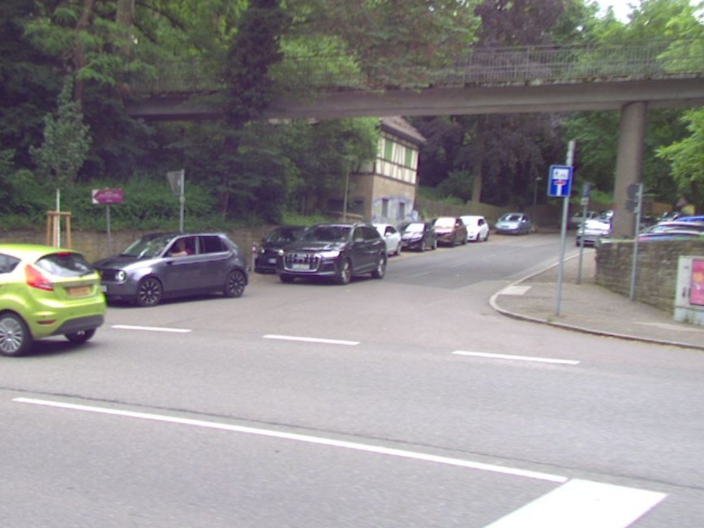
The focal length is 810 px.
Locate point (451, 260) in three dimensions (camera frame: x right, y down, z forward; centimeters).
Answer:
(413, -13, 3669)

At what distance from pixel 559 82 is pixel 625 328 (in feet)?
57.4

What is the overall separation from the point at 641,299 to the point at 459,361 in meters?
13.2

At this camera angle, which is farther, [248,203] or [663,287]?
[248,203]

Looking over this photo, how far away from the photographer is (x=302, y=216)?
128 ft

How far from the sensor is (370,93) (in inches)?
1024

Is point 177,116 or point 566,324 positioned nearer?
point 566,324

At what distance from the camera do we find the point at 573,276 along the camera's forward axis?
31652 mm

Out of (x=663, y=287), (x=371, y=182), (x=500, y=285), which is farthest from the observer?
(x=371, y=182)

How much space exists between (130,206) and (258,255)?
441 centimetres

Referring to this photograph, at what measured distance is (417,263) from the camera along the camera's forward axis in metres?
34.6

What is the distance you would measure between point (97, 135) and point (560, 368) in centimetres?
2069

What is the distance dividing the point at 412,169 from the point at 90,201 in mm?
28247

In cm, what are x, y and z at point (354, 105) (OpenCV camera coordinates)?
(1, -603, 3233)

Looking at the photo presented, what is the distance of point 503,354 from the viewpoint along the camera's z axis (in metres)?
11.1

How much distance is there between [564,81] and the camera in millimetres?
31340

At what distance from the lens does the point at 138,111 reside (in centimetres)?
3218

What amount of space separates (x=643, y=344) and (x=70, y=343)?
8.71 metres

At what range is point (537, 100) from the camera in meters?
32.2

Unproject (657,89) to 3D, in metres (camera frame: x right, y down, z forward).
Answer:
(10.71, -6.10, 31.96)

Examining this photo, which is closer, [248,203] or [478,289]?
[478,289]

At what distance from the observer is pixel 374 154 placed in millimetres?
40366

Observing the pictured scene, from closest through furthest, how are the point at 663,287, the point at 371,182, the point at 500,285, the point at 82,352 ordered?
the point at 82,352, the point at 663,287, the point at 500,285, the point at 371,182
